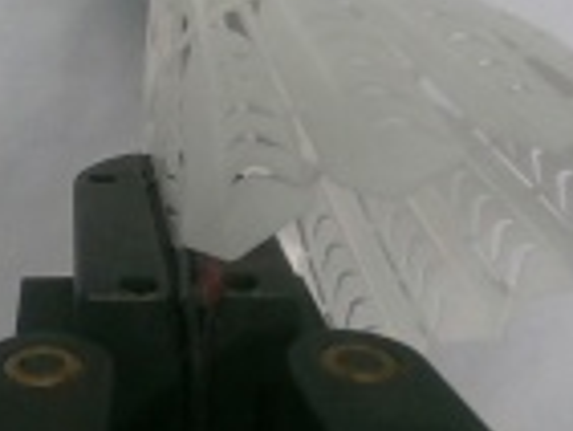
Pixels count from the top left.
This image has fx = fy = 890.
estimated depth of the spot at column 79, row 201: 4 inches.
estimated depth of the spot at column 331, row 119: 4 inches.
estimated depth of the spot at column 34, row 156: 5 inches.
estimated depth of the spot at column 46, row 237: 5 inches.
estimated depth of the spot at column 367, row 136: 4 inches.
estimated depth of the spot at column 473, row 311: 4 inches.
